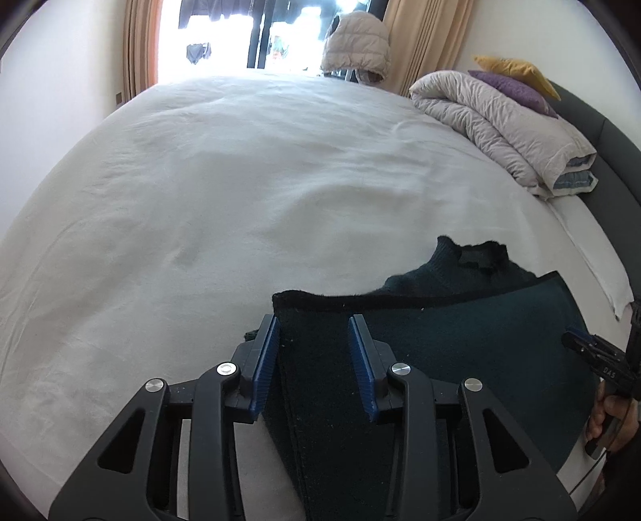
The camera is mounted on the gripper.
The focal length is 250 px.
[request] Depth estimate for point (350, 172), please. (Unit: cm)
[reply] 33.1cm.
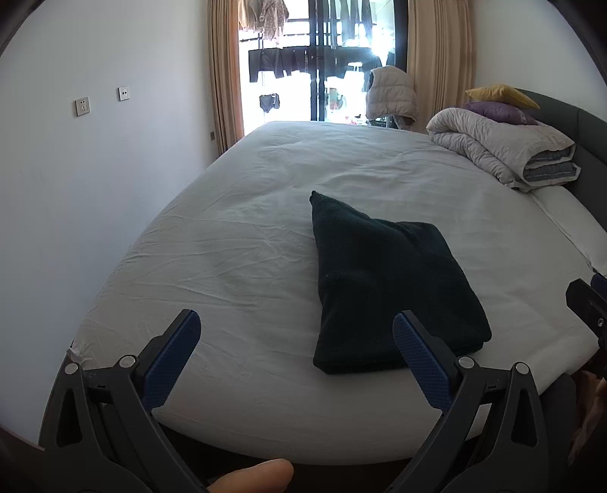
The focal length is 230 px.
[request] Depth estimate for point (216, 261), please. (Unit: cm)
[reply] 38.6cm.
